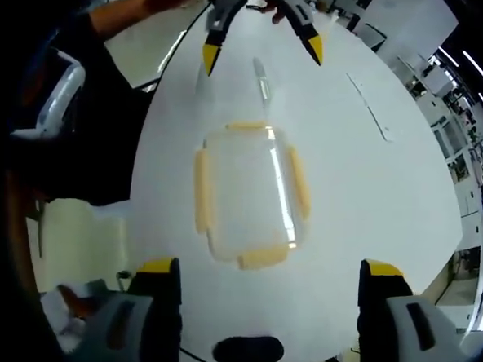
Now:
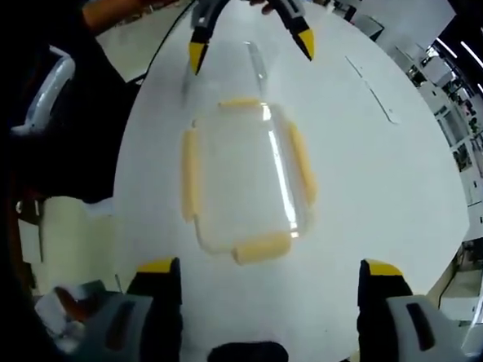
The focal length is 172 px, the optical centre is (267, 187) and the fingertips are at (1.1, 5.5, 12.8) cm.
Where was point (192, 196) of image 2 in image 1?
[204, 212]
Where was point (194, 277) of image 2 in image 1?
[197, 279]
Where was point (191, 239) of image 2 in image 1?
[203, 248]
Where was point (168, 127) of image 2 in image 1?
[181, 144]
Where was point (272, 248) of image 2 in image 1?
[272, 255]
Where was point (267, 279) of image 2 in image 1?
[266, 282]
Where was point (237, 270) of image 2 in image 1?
[240, 274]
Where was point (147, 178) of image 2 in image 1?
[162, 191]
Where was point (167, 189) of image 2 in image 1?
[181, 203]
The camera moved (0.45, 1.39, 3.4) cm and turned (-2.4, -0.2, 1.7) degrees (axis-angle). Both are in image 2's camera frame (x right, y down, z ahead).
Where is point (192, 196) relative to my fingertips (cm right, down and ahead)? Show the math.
In image 1: (204, 212)
Lens distortion: too large to triangulate
Depth: about 18.4 cm
Right of the camera: about -8.6 cm
Down from the camera: about 1.1 cm
From the fingertips = (right, down, depth) - fingertips = (-8.6, 1.1, 18.4) - (1.1, 5.5, 12.8) = (-9.7, -4.4, 5.6) cm
Would closing now pinch that exact spot? no
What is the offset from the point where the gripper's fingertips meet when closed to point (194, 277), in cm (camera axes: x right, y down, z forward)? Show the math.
In image 1: (197, 279)
Lens distortion: too large to triangulate
Depth: about 16.4 cm
Right of the camera: about -8.3 cm
Down from the camera: about 10.3 cm
From the fingertips = (right, down, depth) - fingertips = (-8.3, 10.3, 16.4) - (1.1, 5.5, 12.8) = (-9.4, 4.8, 3.6) cm
Would closing now pinch that exact spot? no
